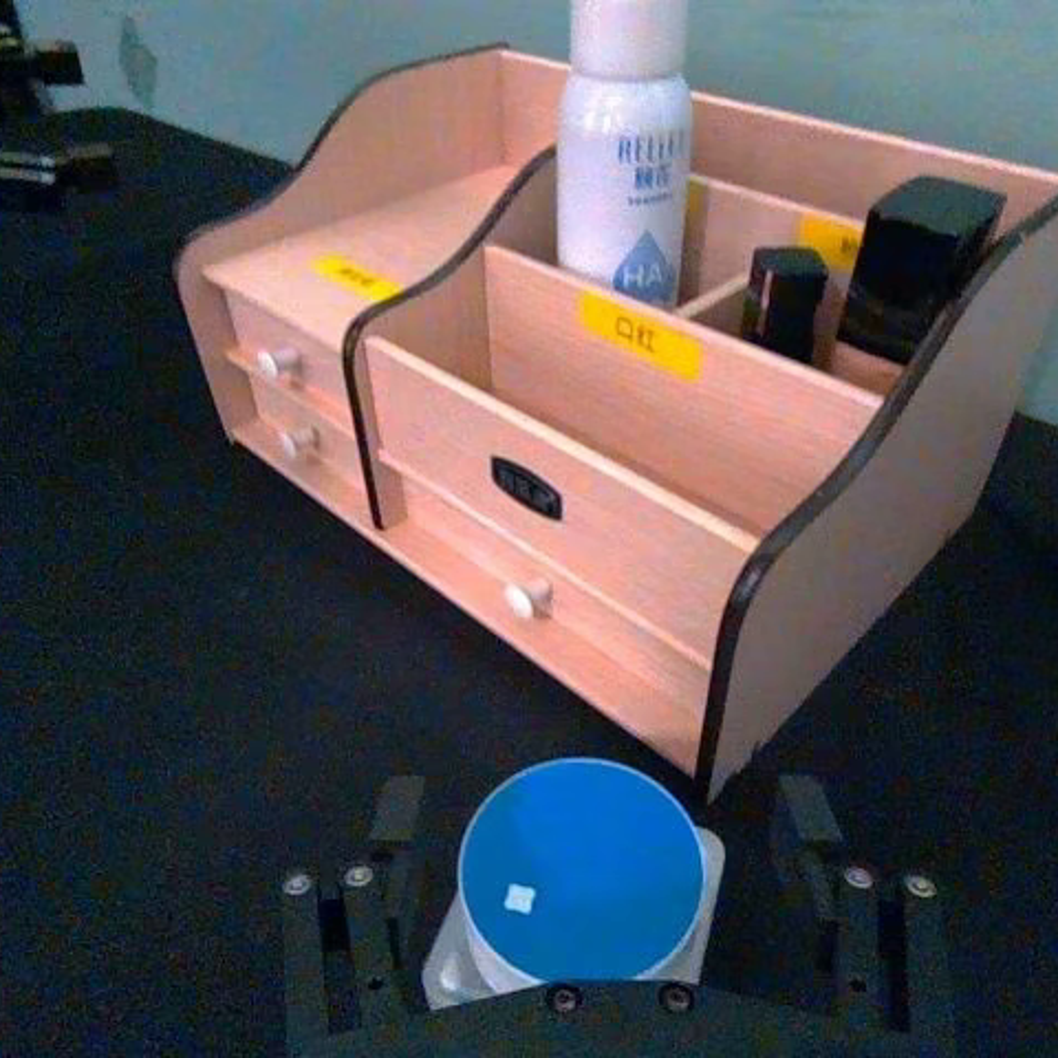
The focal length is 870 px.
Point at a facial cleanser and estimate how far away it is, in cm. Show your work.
Location: (627, 186)
Edge pixels: (557, 150), (689, 154)
Size in the image = √((689 - 557)² + (154 - 150)²) = 132 px
True size ≈ 4.3 cm
Distance from the camera = focal length × true size / size in the image = 870 × 4.3 / 132 = 28.3 cm
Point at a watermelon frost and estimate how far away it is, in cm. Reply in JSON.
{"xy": [578, 884], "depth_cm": 18.5}
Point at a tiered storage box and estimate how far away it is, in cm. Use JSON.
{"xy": [589, 463], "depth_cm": 23.9}
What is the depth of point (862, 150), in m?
0.31
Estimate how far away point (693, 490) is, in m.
0.30
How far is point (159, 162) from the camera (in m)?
0.71
